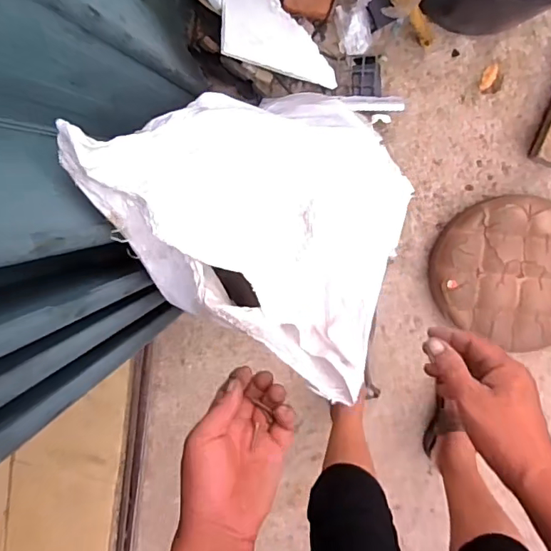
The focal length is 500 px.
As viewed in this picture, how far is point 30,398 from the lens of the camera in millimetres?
444

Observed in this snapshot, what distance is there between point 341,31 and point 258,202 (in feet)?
2.130

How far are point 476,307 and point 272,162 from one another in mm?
674

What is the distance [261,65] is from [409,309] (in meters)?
0.626

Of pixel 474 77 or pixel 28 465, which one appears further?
pixel 28 465

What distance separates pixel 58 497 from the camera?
1.328m

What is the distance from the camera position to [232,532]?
0.430m

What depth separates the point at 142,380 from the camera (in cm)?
119.9

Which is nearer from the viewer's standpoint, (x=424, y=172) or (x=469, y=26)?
(x=469, y=26)

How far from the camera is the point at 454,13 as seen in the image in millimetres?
939

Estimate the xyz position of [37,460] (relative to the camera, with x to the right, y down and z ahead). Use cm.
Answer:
(-60.5, 46.1, 129.3)

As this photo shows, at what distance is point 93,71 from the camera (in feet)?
1.925

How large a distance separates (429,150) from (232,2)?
52.4 cm

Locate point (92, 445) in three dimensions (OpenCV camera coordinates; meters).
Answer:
(-0.449, 0.407, 1.247)

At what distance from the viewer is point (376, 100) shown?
102.7 cm

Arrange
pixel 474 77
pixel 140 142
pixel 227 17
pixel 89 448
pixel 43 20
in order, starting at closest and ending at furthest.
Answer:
pixel 43 20 → pixel 140 142 → pixel 227 17 → pixel 474 77 → pixel 89 448

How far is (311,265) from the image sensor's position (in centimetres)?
56.9

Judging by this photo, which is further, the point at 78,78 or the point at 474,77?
the point at 474,77

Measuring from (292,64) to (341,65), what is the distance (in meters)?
0.115

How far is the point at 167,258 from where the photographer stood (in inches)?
23.77

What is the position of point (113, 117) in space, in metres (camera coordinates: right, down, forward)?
(-0.238, -0.232, 0.700)

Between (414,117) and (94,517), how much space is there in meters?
1.260

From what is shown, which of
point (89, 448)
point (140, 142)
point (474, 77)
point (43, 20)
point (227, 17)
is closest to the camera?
point (43, 20)
